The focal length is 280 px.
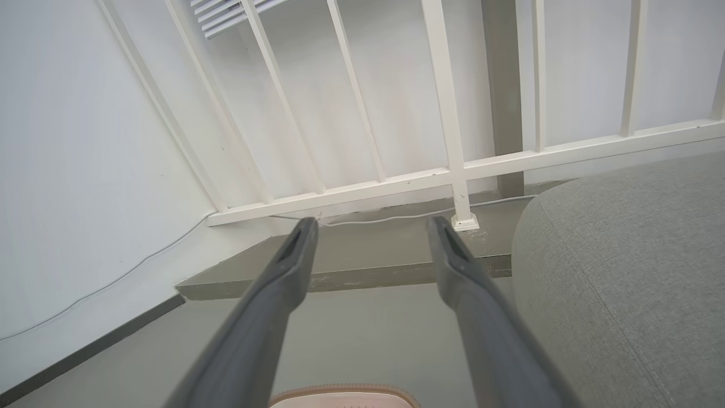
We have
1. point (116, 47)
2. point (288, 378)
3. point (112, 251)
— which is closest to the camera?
point (288, 378)

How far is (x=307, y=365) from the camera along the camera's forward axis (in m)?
0.64

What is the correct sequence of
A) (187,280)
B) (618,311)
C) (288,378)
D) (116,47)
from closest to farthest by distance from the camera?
(618,311) < (288,378) < (116,47) < (187,280)

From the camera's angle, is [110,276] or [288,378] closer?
[288,378]

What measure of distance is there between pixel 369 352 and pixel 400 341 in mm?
74

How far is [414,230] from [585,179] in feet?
1.69

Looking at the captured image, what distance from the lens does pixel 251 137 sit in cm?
102.5

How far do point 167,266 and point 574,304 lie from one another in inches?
44.67

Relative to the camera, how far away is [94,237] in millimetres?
826

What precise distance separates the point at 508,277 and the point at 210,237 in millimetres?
978

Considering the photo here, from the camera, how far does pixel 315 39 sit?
0.87m

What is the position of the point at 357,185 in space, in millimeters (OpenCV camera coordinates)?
(-13, -55, 825)

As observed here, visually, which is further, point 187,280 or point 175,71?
point 187,280

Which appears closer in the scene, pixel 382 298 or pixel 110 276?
pixel 382 298

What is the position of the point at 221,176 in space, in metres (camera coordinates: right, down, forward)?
(-0.493, -0.096, 0.973)

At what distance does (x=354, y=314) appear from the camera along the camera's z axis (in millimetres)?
733

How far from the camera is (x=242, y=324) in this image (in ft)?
0.21

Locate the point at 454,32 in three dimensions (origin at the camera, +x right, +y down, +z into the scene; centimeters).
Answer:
(27.3, -50.2, 79.9)

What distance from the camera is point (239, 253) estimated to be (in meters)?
1.07

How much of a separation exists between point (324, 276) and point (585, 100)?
0.90 metres

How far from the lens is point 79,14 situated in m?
0.69

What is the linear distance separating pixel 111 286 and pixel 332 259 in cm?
74.3

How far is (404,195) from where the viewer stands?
1.03 metres
